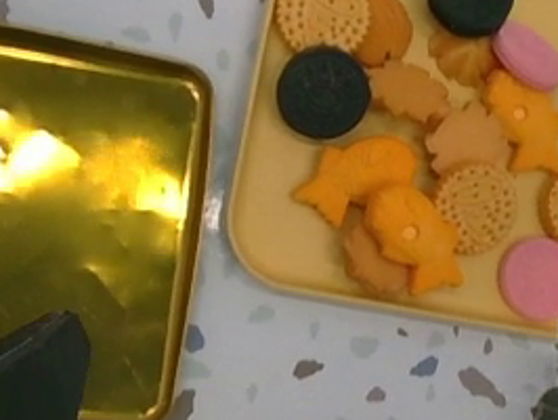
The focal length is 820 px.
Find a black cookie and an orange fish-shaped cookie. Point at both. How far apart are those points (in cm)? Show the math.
Black cookie: at (324, 82), depth: about 39.8 cm
Orange fish-shaped cookie: at (376, 164), depth: about 40.5 cm
Gap across the image: about 4.7 cm
Depth gap = 40.5 - 39.8 = 0.7 cm
Total distance = sqrt(gap across the image^2 + depth gap^2) = sqrt(4.7^2 + 0.7^2) = 4.8 cm
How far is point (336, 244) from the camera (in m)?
0.413
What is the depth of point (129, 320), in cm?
38.0
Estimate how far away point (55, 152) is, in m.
0.381
